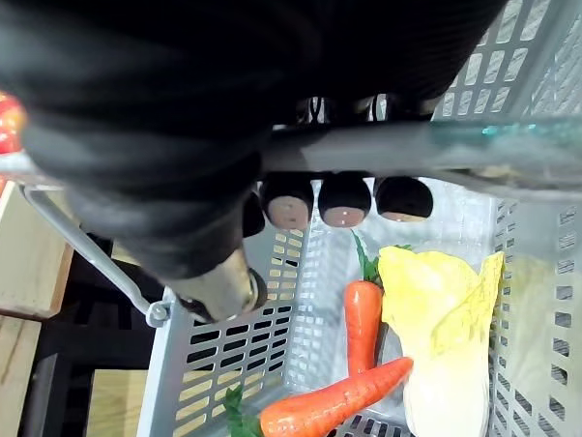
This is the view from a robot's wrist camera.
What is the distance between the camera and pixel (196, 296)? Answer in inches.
3
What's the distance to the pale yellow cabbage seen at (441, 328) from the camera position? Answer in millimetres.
243
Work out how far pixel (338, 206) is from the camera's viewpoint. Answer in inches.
4
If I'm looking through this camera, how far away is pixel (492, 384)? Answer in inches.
8
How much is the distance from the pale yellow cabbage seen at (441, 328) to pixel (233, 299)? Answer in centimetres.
22
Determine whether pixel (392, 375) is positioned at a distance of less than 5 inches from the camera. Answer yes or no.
no
